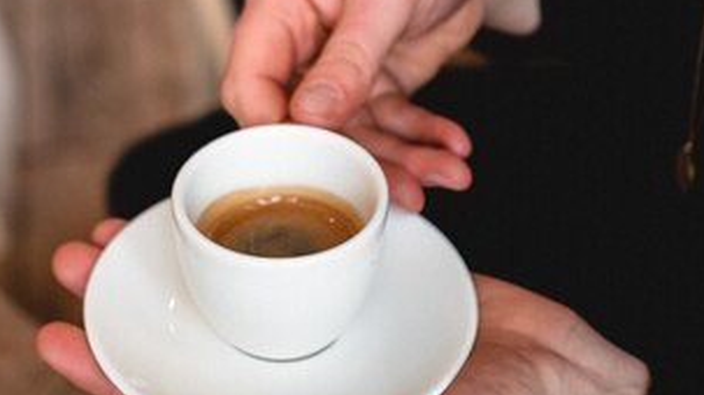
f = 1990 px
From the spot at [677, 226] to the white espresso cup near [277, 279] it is one hundred eighty-four millimetres.
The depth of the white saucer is five hundred ninety-seven millimetres.
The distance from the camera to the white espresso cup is five hundred seventy-six millimetres.
